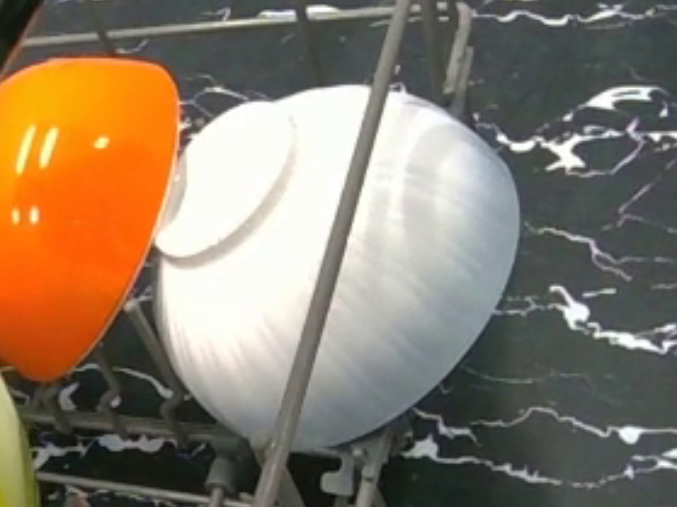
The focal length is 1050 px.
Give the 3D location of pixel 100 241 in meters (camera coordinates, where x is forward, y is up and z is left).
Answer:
(0.318, 0.005, 0.072)

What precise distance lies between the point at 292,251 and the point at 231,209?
24 mm

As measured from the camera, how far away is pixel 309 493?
392 millimetres

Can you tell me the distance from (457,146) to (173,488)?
6.97 inches

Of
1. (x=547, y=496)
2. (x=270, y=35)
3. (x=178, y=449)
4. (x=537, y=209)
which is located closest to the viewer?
(x=547, y=496)

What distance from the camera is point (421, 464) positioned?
408 mm

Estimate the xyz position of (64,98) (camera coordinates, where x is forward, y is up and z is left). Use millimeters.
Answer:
(335, 51, 87)

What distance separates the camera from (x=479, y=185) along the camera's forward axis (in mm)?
320

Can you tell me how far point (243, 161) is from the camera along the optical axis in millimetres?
314

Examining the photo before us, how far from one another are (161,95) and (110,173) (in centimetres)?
3.5

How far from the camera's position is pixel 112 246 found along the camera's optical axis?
31.8cm

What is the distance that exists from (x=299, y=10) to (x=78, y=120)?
0.263 m

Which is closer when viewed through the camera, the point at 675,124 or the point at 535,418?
the point at 535,418

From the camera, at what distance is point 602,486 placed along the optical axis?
39.5 centimetres

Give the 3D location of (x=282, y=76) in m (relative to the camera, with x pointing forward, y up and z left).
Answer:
(0.561, 0.090, 0.031)

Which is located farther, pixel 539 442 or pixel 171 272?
pixel 539 442

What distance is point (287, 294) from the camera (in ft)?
0.969

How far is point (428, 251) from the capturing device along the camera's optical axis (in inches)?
11.93

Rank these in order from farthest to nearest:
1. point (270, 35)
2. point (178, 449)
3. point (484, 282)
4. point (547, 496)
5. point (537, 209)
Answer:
point (270, 35) > point (537, 209) > point (178, 449) > point (547, 496) > point (484, 282)

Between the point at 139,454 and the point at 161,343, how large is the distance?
105mm

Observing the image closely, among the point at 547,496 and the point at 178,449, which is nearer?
the point at 547,496

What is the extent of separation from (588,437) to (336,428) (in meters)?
0.129

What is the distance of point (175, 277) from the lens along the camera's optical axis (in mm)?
315
